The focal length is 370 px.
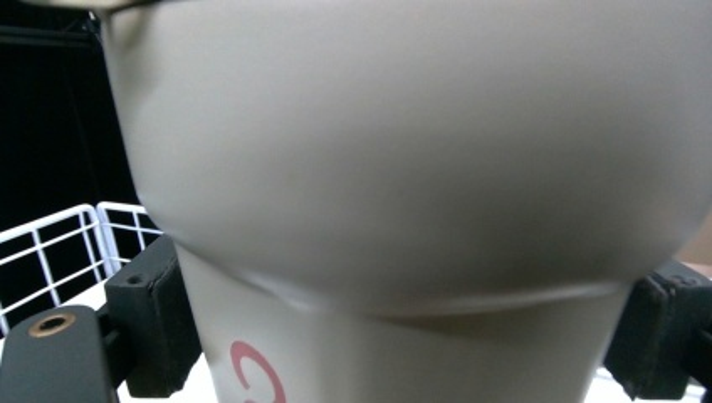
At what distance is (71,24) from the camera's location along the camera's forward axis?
3.291 ft

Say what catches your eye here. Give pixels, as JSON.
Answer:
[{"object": "cup", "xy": [403, 252]}]

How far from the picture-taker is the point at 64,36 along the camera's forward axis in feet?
3.12
